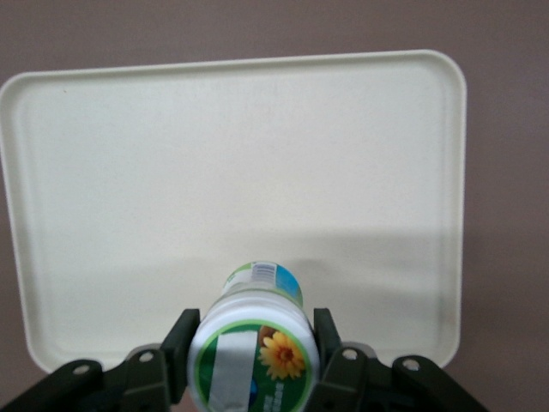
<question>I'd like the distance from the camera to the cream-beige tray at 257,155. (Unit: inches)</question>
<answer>11.0 inches</answer>
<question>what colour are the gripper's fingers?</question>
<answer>black</answer>
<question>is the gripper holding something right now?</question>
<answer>yes, it is</answer>
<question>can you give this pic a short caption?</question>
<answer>gripper holding a container over a tray</answer>
